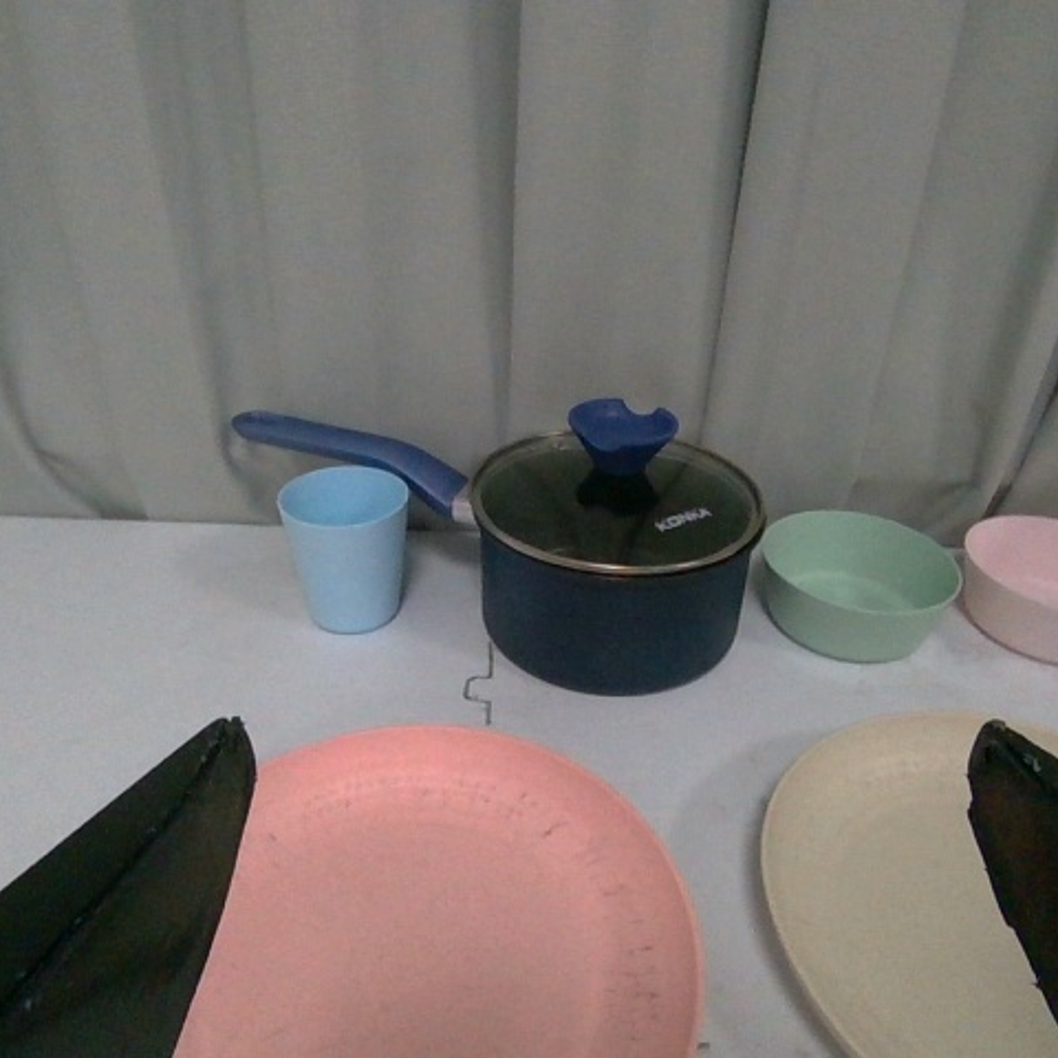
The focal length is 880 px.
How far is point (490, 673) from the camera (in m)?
0.521
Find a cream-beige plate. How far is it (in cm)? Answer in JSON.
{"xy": [845, 836], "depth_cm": 40.6}
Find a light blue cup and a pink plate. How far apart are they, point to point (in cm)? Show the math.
Light blue cup: at (340, 574), depth ≈ 51.5 cm
Pink plate: at (448, 891), depth ≈ 38.3 cm
Gap across the image ≈ 15.2 cm
Depth gap = 51.5 − 38.3 = 13.2 cm
Straight-line distance = √(gap across the image² + depth gap²) = √(15.2² + 13.2²) = 20.1 cm
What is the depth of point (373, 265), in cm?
51.8
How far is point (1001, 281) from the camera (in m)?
0.531
